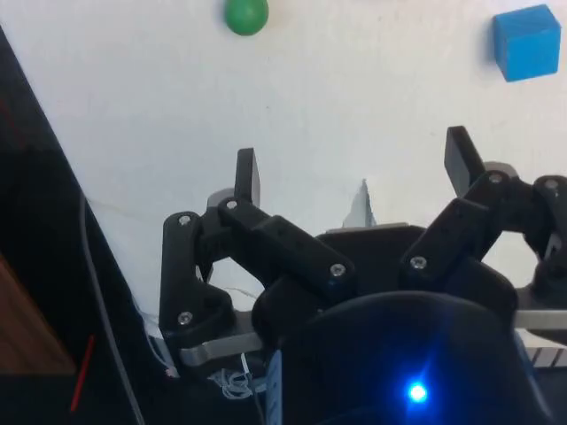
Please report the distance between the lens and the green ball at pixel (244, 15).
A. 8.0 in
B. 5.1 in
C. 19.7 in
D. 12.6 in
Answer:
C. 19.7 in
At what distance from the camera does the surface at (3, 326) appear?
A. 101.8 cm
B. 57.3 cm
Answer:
A. 101.8 cm
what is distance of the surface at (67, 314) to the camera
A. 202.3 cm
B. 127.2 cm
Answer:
B. 127.2 cm
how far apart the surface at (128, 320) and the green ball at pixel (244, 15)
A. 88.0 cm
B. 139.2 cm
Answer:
A. 88.0 cm
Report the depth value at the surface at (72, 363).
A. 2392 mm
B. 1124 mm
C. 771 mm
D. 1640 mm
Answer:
B. 1124 mm
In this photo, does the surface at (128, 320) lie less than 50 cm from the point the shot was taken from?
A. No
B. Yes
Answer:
A. No
